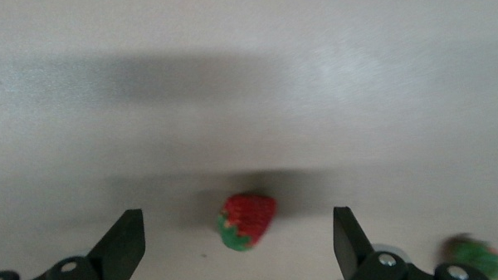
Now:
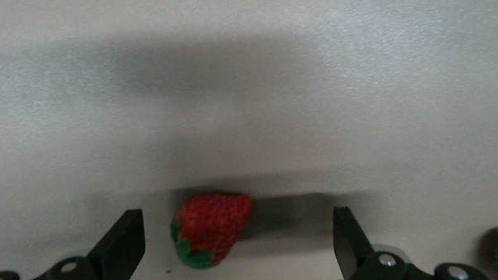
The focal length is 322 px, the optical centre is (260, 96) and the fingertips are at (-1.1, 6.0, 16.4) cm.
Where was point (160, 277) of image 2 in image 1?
[198, 259]
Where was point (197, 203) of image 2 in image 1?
[240, 200]
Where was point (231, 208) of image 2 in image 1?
[264, 206]
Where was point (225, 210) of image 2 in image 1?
[260, 207]
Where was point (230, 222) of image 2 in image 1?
[264, 216]
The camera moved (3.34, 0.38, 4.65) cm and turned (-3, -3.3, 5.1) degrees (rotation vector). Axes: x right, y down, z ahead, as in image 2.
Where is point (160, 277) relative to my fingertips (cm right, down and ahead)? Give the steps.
Match in image 1: (198, 259)
Lens distortion: small
Without the rotation = (198, 259) rotated by (3, 3.3, -5.1) degrees = (232, 241)
Shift in x = 232 - 160 = 72 px
Pixels from centre = 232 - 260 = -28 px
Depth = (focal length × move right - pixels from centre × move ahead) / shift = (322 × 3.34 - (-28) × 4.65) / 72 = (1075.48 - (-130.2)) / 72 = 1205.68 / 72 = 16.7 cm
Right of the camera = (x - centre x) × depth / focal length = (160 - 260) × 16.7 / 322 = -5.2 cm
Down from the camera = (y - centre y) × depth / focal length = (277 - 96) × 16.7 / 322 = 9.4 cm
From the fingertips = (right, down, depth) - fingertips = (-5.2, 9.4, 16.7) - (-1.1, 6.0, 16.4) = (-4.1, 3.4, 0.3) cm
Is that point where the fingertips would close? no
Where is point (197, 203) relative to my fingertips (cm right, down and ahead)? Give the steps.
Match in image 1: (240, 200)
Lens distortion: small
Without the rotation = (240, 200) rotated by (3, 3.3, -5.1) degrees = (267, 182)
Shift in x = 267 - 197 = 70 px
Pixels from centre = 267 - 260 = 7 px
Depth = (focal length × move right - pixels from centre × move ahead) / shift = (322 × 3.34 - 7 × 4.65) / 70 = (1075.48 - 32.55) / 70 = 1042.93 / 70 = 14.9 cm
Right of the camera = (x - centre x) × depth / focal length = (197 - 260) × 14.9 / 322 = -2.9 cm
Down from the camera = (y - centre y) × depth / focal length = (203 - 96) × 14.9 / 322 = 5.0 cm
From the fingertips = (right, down, depth) - fingertips = (-2.9, 5.0, 14.9) - (-1.1, 6.0, 16.4) = (-1.8, -1.0, -1.5) cm
Is that point where the fingertips would close? maybe
